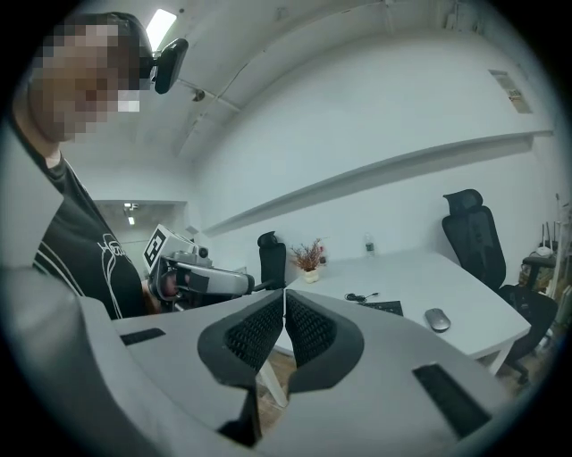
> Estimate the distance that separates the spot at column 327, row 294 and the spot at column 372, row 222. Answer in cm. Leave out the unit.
75.1
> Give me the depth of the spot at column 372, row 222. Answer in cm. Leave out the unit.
103.0
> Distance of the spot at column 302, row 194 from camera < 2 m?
Yes.
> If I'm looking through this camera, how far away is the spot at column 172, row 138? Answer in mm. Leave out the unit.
1797
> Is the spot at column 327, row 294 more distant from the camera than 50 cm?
Yes.
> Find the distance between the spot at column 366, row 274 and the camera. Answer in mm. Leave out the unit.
725
